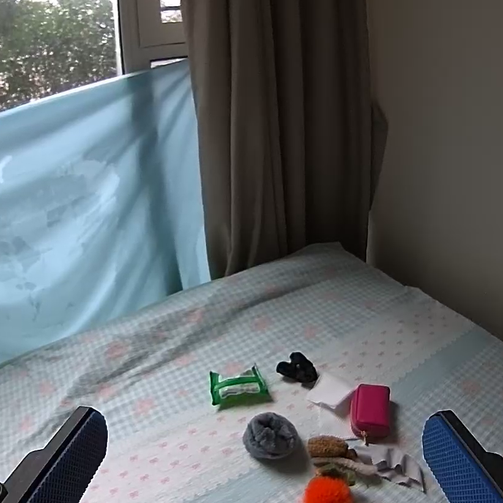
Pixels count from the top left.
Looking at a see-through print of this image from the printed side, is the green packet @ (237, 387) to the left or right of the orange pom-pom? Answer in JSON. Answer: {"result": "left"}
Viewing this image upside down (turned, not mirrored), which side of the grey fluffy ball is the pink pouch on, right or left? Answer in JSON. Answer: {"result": "left"}
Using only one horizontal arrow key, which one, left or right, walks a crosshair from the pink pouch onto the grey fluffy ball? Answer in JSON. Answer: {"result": "left"}
